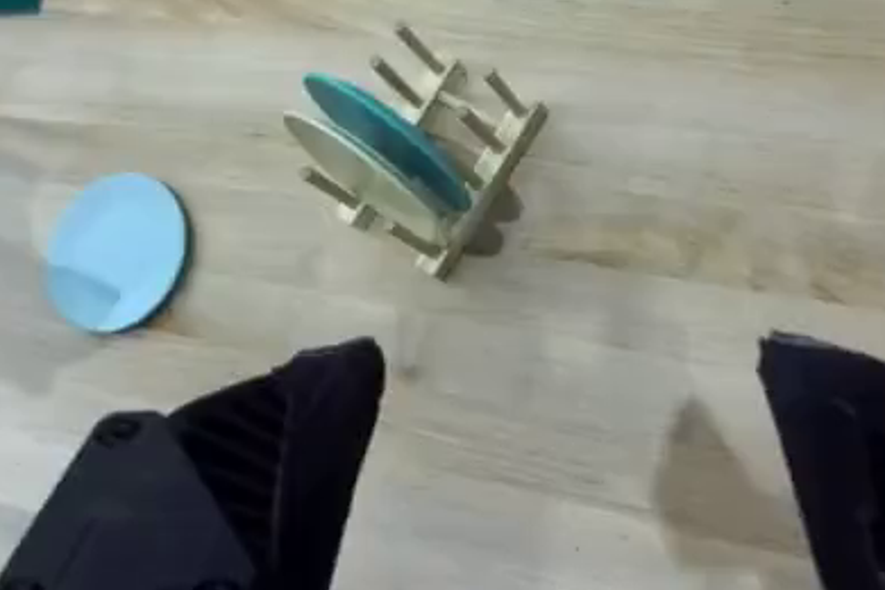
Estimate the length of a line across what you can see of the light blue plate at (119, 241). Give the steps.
Actual span ≈ 11.4 cm
Opposite edges: (92, 330), (143, 175)
Span in the image = √((143 − 92)² + (330 − 175)²) = 163 px
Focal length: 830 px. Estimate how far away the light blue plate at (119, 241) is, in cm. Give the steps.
Depth = focal length × actual span ÷ span in the image = 830 × 11.4 ÷ 163 = 58.0 cm
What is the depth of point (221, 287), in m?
0.561
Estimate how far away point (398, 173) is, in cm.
42.1
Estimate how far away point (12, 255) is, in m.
0.614
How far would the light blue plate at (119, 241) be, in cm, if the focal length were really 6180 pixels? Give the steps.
Depth = focal length × actual span ÷ span in the image = 6180 × 11.4 ÷ 163 = 432.2 cm
